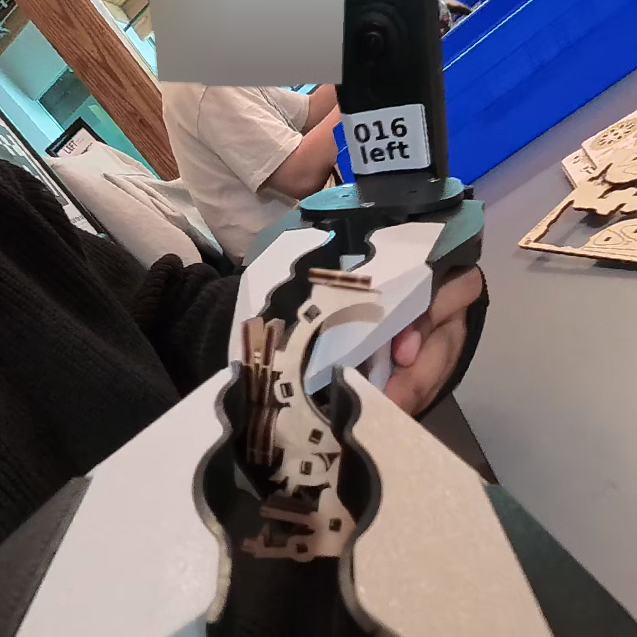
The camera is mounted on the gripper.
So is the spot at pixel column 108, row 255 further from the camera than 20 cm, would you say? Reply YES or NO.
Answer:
YES
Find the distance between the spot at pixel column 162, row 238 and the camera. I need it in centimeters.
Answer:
116.2
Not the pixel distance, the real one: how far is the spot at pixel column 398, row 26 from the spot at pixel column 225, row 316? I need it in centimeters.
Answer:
26.1
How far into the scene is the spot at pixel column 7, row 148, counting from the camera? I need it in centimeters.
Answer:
91.5
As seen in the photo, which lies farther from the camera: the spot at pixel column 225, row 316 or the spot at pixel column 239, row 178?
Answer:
spot at pixel column 239, row 178
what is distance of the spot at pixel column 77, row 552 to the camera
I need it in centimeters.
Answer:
7.2
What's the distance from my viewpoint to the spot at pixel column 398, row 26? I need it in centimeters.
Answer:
23.9
